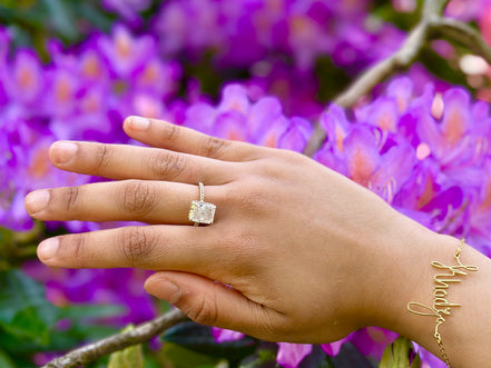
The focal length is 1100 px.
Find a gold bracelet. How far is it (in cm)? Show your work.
Pixel: (442, 296)
Endpoints: (441, 357), (462, 238)
Apparent size = sqrt((462 - 441)^2 + (357 - 238)^2) = 121 px
True size: about 5.7 cm
Distance = focal length * true size / apparent size = 1100 * 5.7 / 121 = 51.8 cm
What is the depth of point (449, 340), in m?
0.518
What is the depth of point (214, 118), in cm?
62.5
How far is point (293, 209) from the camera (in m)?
0.517
